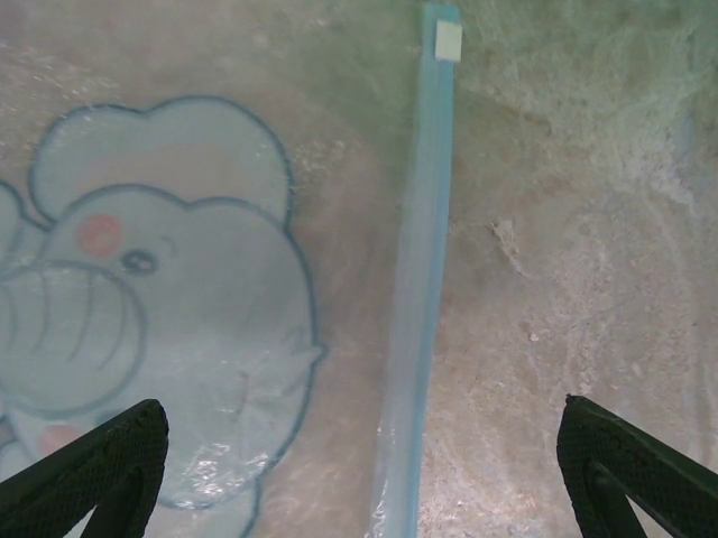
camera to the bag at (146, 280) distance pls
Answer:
156 millimeters.
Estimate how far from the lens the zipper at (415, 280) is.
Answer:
167 millimeters or so.
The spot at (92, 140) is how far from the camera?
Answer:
Looks like 155 millimeters.
